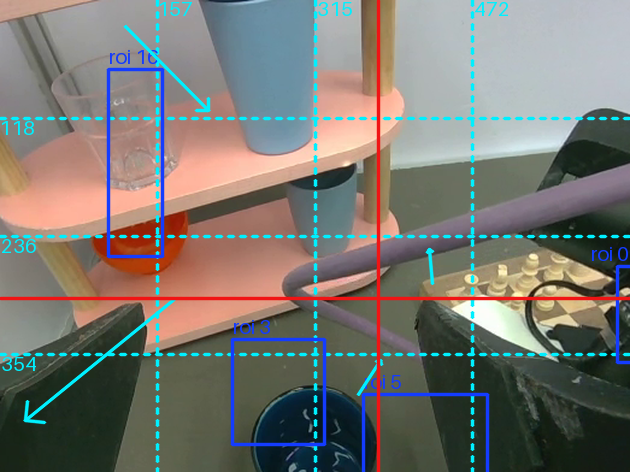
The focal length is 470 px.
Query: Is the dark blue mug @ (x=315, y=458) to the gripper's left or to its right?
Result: Right
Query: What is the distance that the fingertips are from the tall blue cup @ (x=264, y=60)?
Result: 25.5 cm
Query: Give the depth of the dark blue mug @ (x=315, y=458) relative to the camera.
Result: 39.3 cm
